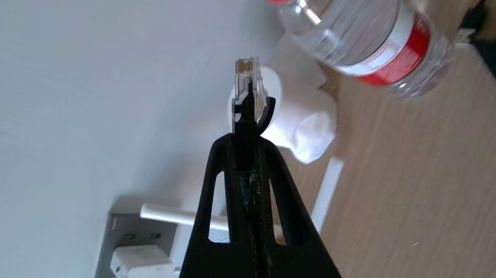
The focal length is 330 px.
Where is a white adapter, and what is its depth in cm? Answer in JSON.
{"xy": [141, 268], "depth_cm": 36.1}
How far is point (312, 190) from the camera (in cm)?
40.5
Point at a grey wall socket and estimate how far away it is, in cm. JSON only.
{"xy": [120, 226], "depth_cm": 38.4}
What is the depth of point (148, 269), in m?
0.36
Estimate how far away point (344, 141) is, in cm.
37.7
